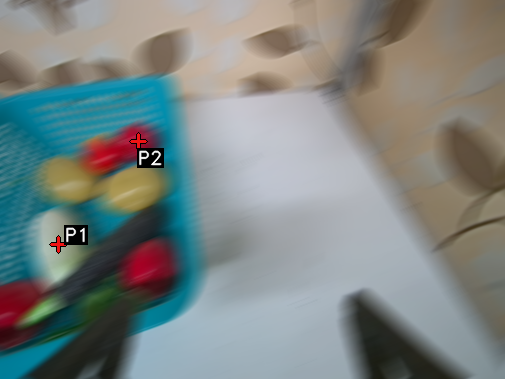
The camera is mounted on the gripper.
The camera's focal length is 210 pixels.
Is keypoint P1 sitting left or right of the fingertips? left
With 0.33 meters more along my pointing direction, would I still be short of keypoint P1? nope
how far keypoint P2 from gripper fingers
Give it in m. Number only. 0.324
